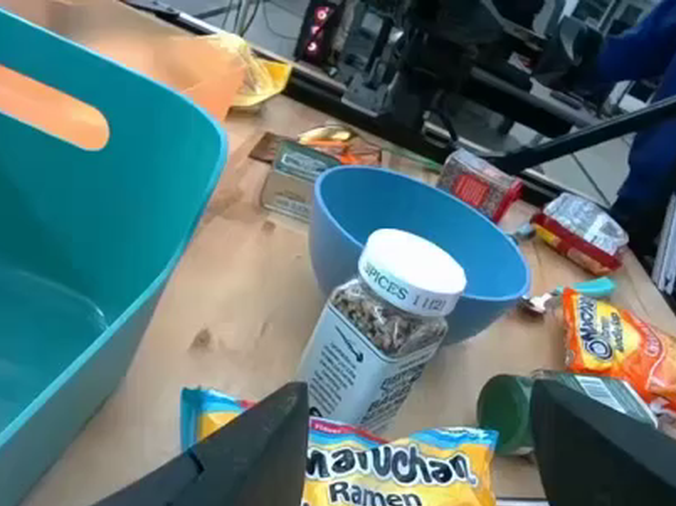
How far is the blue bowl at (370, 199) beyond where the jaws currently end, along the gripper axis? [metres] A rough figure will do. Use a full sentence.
To be level with the blue bowl at (370, 199), the gripper must still advance 0.30 m.
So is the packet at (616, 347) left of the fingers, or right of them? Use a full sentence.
In the photo, the packet at (616, 347) is found to the right of the gripper.
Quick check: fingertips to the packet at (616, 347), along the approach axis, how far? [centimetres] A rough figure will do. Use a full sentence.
The remaining forward travel before the fingers are even with the packet at (616, 347) is 27 cm.
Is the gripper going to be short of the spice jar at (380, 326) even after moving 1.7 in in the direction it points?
yep
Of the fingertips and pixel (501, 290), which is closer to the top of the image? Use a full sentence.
Pixel (501, 290) is closer to the top edge than the fingertips.
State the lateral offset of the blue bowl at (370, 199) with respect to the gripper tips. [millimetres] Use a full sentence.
Measured left/right from the fingertips, the blue bowl at (370, 199) sits 13 mm left.
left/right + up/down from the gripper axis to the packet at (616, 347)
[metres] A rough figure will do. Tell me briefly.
You'd move 0.17 m right and 0.11 m down.
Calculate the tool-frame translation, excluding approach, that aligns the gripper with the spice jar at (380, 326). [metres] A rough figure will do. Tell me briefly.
It's 0.01 m left and 0.03 m down.
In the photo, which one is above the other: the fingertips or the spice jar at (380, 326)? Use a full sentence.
The spice jar at (380, 326) appears above the fingertips in the photo.
